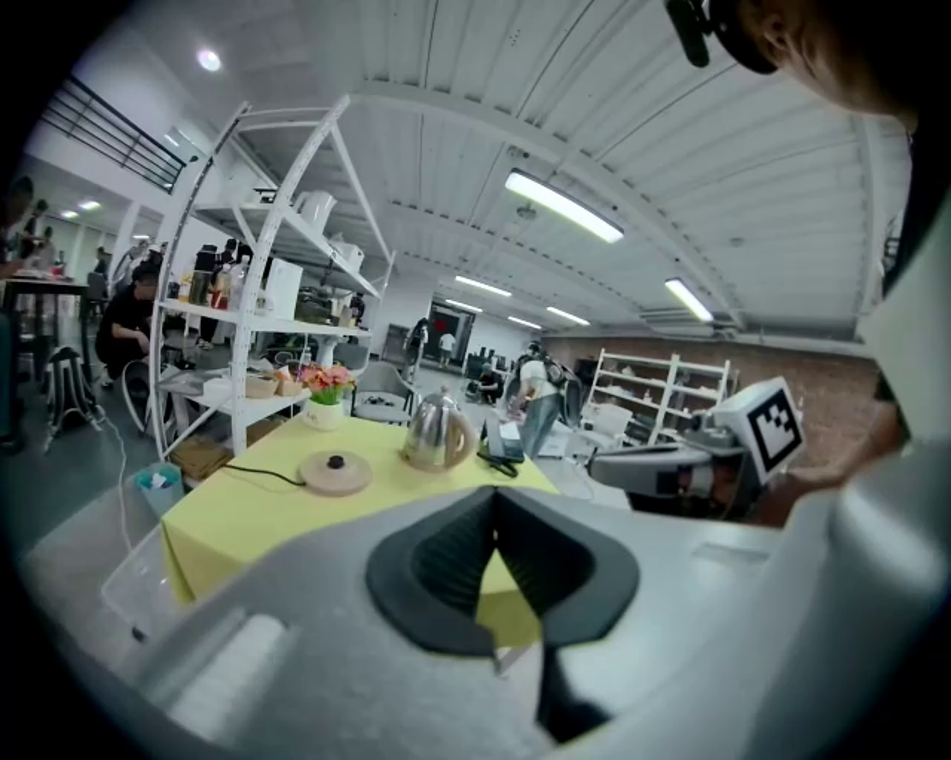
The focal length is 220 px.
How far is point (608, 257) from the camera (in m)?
2.747
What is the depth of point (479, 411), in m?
4.071
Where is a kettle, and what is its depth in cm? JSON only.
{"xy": [440, 432], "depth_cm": 55.8}
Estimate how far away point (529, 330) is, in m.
5.549
